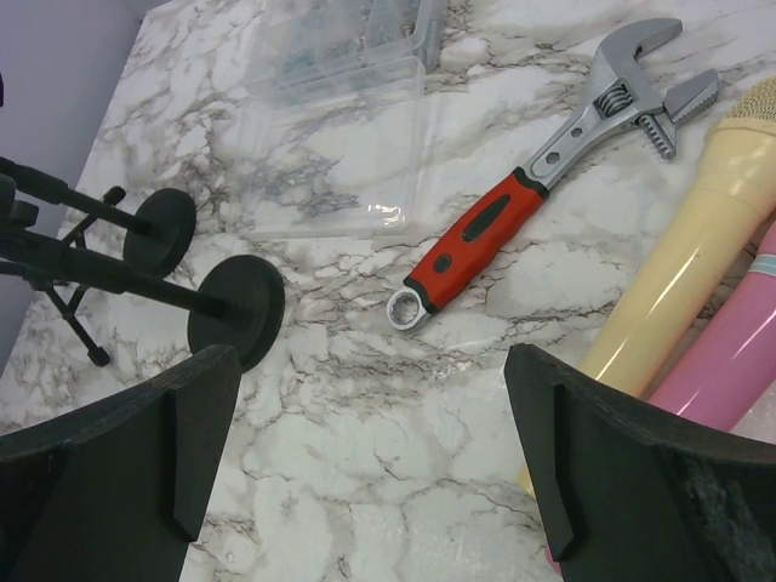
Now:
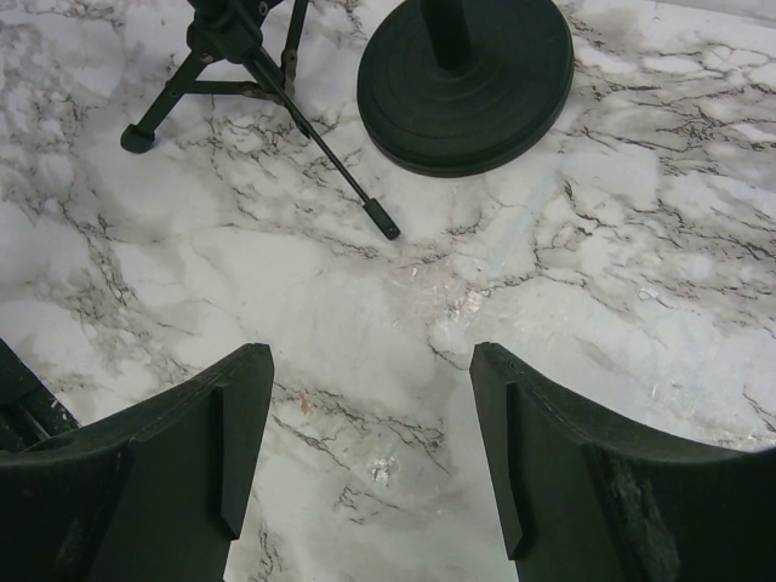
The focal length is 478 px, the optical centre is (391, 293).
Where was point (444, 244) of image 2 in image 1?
[243, 406]
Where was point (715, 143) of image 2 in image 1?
[348, 312]
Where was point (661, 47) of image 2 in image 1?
[321, 264]
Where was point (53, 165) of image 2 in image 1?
hidden
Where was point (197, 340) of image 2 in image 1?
hidden
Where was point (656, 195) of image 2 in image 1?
[327, 350]
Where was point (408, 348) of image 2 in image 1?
[234, 475]
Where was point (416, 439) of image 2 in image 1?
[242, 528]
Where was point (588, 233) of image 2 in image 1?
[302, 381]
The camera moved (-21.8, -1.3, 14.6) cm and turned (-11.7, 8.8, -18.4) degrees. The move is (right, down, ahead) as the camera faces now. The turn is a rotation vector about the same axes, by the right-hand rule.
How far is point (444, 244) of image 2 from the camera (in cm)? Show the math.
Match in image 1: (243, 406)
Lens distortion: small
Without the rotation = (243, 406) rotated by (11.7, -8.8, 18.4) degrees = (148, 245)
Shift in x = 148 − 444 = -296 px
Pixels from centre = 148 − 391 = -243 px
Depth = (focal length × move right − pixels from centre × move ahead) / shift = (478 × (-21.8) − (-243) × 14.6) / (-296) = (-10420.4 − (-3547.8)) / (-296) = -6872.6 / (-296) = 23.2 cm
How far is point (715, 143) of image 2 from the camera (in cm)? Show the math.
Match in image 1: (348, 312)
Lens distortion: small
Without the rotation = (348, 312) rotated by (11.7, -8.8, 18.4) degrees = (284, 187)
Shift in x = 284 − 715 = -431 px
Pixels from centre = 284 − 391 = -107 px
Depth = (focal length × move right − pixels from centre × move ahead) / shift = (478 × (-21.8) − (-107) × 14.6) / (-431) = (-10420.4 − (-1562.2)) / (-431) = -8858.2 / (-431) = 20.6 cm
